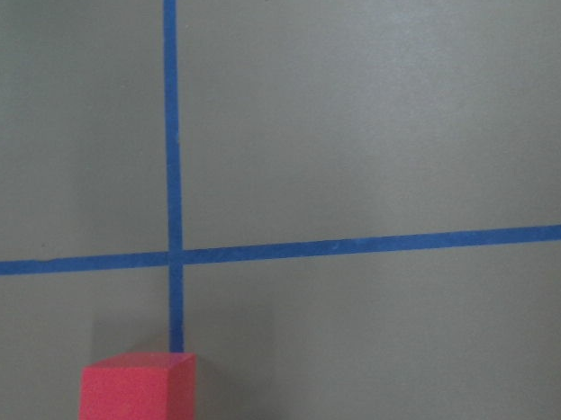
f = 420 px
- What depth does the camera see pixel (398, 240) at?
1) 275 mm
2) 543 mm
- 1)
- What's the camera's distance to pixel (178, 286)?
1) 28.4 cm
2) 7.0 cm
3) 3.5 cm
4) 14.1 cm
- 1)
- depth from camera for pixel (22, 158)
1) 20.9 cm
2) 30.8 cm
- 2)
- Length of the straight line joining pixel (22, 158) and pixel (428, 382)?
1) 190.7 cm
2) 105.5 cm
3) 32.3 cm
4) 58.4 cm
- 3)
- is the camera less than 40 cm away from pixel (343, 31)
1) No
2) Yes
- 2)
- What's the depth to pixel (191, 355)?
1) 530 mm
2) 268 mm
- 2)
